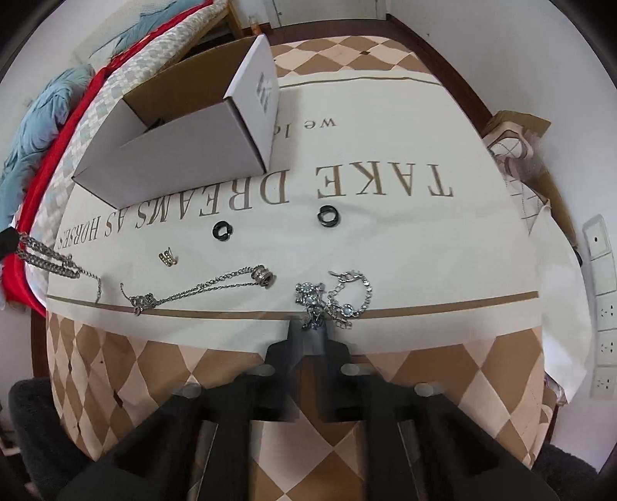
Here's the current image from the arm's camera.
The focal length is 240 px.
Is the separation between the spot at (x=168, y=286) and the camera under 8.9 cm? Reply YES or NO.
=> NO.
